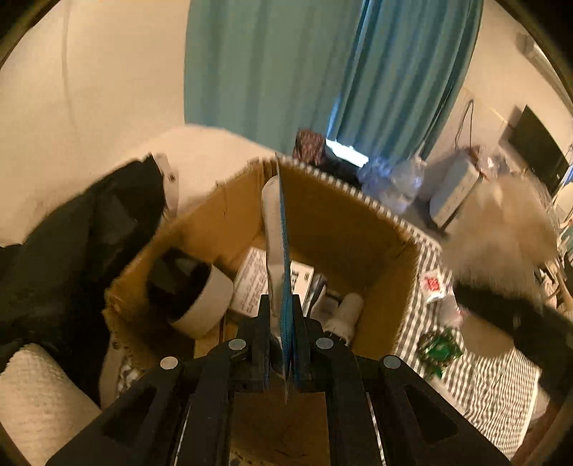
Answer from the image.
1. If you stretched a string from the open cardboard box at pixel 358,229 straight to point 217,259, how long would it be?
18.6 centimetres
